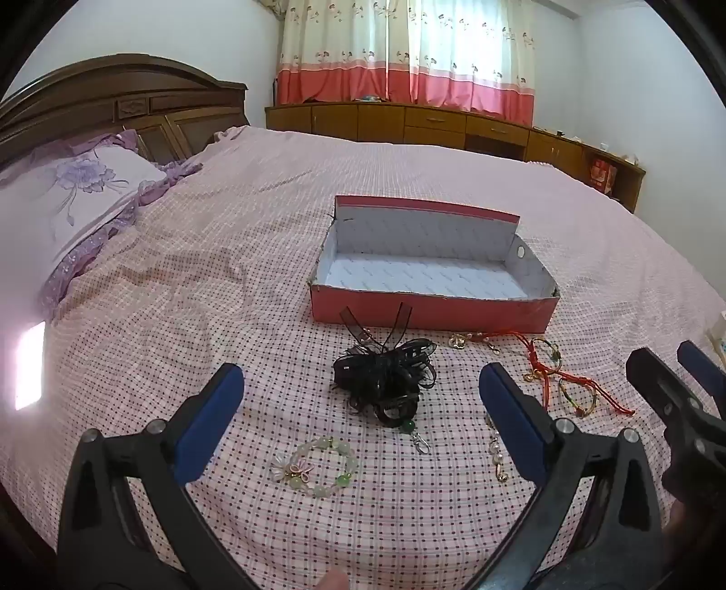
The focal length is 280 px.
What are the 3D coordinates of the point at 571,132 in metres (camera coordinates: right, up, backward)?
(2.101, 1.553, -1.795)

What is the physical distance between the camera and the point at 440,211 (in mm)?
341

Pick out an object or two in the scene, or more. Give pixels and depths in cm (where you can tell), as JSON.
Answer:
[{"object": "open pink box", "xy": [431, 311], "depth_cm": 23.4}, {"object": "pale green bead bracelet", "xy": [315, 467]}, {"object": "checked pink bedspread", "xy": [227, 290], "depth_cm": 30.7}, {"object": "purple floral pillow", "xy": [77, 190]}]

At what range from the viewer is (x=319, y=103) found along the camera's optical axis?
1.853 meters

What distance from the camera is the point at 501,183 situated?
2.328 feet

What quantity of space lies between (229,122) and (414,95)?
1596mm

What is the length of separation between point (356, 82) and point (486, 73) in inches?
46.97

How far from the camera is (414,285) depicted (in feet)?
1.060

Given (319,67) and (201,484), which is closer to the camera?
(201,484)

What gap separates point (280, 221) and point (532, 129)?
234.6 cm

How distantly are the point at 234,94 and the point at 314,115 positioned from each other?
77.0 centimetres

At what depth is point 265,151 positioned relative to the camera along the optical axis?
897 millimetres

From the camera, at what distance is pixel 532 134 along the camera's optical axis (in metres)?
1.706

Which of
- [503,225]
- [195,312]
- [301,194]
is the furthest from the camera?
[301,194]

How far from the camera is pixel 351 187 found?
608 mm

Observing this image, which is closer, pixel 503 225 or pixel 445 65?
pixel 503 225

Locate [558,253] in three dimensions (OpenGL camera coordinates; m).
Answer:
(0.347, 0.063, -0.388)

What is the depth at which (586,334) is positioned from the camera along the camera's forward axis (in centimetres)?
24.4
